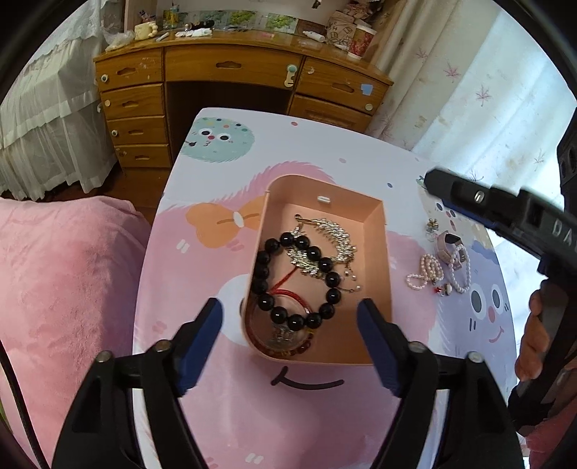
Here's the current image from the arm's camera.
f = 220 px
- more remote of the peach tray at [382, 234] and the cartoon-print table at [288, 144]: The cartoon-print table
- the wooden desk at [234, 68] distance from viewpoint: 573 mm
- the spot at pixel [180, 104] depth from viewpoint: 756 mm
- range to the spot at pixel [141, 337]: 158 mm
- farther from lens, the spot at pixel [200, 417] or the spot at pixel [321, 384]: The spot at pixel [321, 384]
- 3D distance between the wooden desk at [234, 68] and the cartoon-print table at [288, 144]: 547 mm
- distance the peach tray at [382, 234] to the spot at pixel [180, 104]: 994 mm
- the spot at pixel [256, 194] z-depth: 261 mm
